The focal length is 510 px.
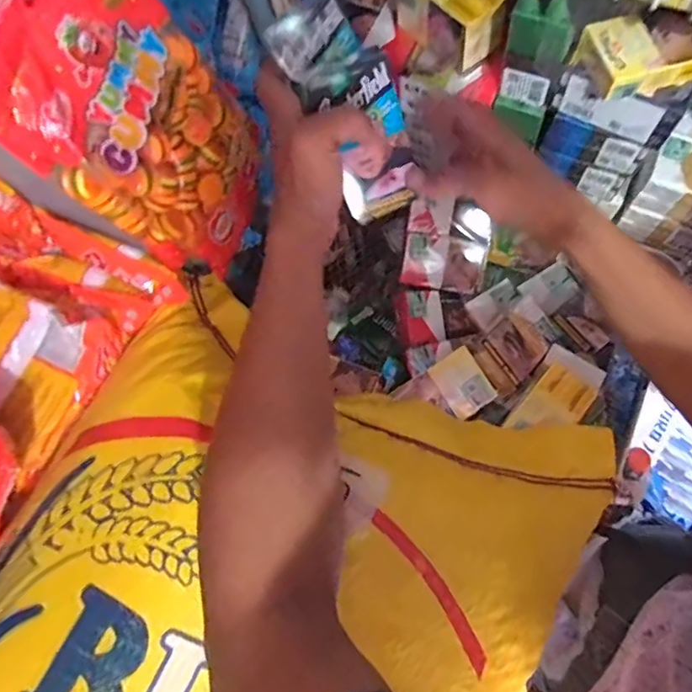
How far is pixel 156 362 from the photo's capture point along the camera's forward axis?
0.391 meters

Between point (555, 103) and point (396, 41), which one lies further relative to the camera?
point (396, 41)

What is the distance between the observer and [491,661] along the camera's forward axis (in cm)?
31.7

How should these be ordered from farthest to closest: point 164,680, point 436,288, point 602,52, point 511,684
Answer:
point 436,288 > point 602,52 > point 511,684 > point 164,680

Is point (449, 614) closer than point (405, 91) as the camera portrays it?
Yes

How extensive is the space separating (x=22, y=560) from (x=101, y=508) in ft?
0.169

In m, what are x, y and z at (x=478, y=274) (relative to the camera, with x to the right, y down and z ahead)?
(0.144, -0.077, 0.533)

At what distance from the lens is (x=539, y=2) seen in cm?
36.7

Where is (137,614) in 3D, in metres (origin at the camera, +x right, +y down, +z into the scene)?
(-0.109, 0.143, 0.299)

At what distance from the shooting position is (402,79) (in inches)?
18.30

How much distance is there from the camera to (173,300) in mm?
441

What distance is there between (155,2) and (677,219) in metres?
0.481

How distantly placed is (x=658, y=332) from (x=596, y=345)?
5.23 inches

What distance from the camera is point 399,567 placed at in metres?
0.317

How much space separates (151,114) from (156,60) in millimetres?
33

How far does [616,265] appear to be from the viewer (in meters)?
0.337

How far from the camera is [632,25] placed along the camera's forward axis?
1.172 feet

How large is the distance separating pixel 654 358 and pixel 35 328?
44.5 centimetres

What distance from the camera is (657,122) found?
1.240ft

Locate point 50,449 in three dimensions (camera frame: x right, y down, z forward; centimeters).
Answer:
(-21.1, 7.3, 40.5)

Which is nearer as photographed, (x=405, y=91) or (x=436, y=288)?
(x=405, y=91)

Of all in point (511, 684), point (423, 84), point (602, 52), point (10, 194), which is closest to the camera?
point (511, 684)

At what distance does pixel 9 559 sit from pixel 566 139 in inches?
20.58
